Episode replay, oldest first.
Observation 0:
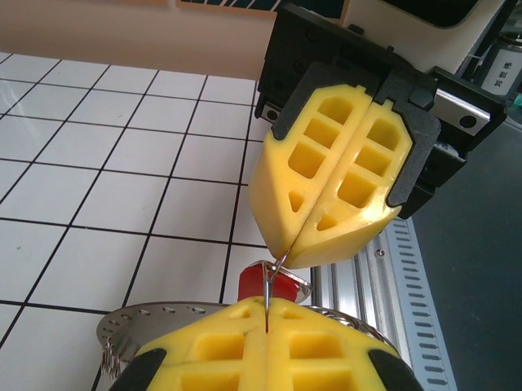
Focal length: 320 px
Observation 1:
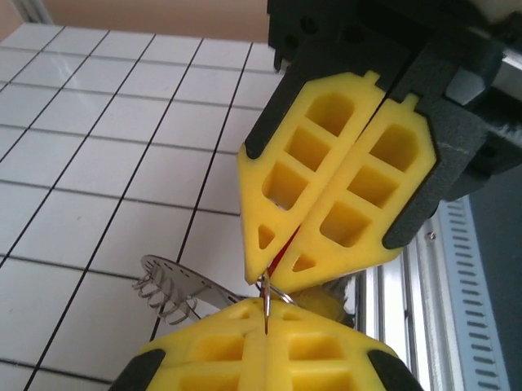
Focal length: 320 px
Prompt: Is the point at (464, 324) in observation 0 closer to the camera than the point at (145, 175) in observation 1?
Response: yes

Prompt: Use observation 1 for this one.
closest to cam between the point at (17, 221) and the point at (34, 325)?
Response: the point at (34, 325)

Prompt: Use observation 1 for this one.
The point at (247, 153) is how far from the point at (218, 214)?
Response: 31.4 cm

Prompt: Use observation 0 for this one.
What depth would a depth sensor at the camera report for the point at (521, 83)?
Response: 62.9 cm

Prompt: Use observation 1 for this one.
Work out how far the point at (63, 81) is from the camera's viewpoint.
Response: 56.1 cm

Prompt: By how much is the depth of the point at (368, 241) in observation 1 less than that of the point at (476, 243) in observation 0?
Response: 33.5 cm

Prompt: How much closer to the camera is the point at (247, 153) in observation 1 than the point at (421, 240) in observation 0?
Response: 32.6 cm

